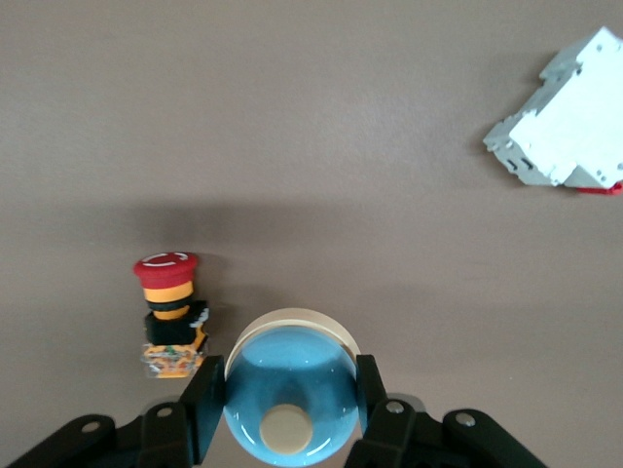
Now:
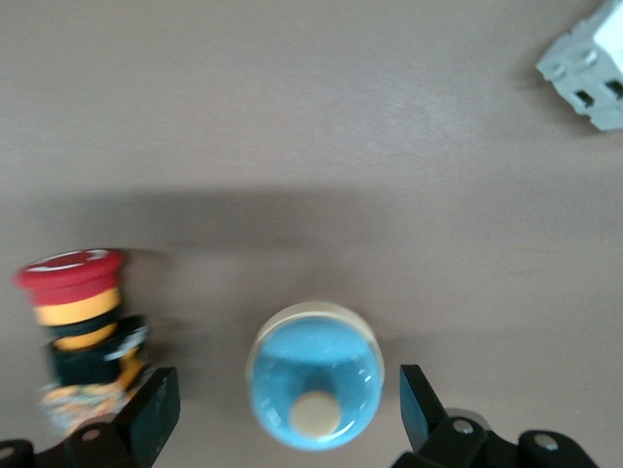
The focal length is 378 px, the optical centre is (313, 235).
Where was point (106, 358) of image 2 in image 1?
[184, 327]
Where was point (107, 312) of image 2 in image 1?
[186, 297]
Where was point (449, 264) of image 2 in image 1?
[422, 271]
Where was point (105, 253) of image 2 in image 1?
[186, 256]
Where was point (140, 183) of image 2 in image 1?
[210, 207]
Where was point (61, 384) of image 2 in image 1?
[156, 343]
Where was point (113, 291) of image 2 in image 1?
[190, 283]
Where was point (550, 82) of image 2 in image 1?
[491, 152]
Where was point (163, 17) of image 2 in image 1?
[233, 97]
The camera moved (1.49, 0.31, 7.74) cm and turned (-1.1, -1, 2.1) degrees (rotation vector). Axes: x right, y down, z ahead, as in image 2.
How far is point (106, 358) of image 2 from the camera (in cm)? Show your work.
In image 1: (184, 327)
Lens distortion: small
With the camera's turn undone = (184, 327) rotated by (1.1, 1, -2.1) degrees = (195, 323)
Shift in x = 195 - 106 = 89 px
Pixels from centre = 195 - 313 = -118 px
Depth = (focal length · move right - pixels from centre · move ahead) / shift = (378 · 1.49 - (-118) · 7.74) / 89 = (563.22 - (-913.32)) / 89 = 1476.54 / 89 = 16.6 cm
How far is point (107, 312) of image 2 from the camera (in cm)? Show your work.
In image 1: (186, 297)
Lens distortion: small
With the camera's turn undone = (186, 297) rotated by (1.1, 1, -2.1) degrees = (196, 294)
Shift in x = 196 - 107 = 89 px
Pixels from centre = 196 - 313 = -117 px
Depth = (focal length · move right - pixels from centre · move ahead) / shift = (378 · 1.49 - (-117) · 7.74) / 89 = (563.22 - (-905.58)) / 89 = 1468.8 / 89 = 16.5 cm
